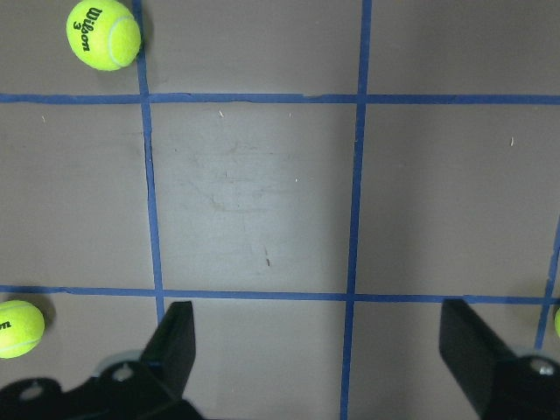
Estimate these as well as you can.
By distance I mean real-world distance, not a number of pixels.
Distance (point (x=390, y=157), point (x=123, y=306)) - 37.7 centimetres
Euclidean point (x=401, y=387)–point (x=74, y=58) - 55.9 centimetres
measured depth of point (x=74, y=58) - 44.3 centimetres
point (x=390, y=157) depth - 46.0 centimetres
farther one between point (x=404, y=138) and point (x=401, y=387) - point (x=401, y=387)
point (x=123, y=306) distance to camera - 52.1 centimetres
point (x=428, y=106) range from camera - 44.4 centimetres
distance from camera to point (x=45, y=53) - 44.3 centimetres
